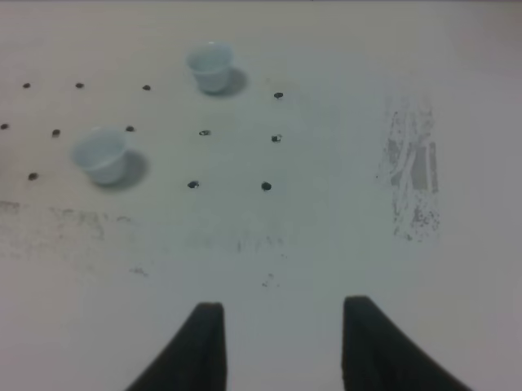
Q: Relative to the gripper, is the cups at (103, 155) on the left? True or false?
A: True.
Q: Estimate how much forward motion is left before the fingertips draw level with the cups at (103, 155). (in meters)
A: 0.365
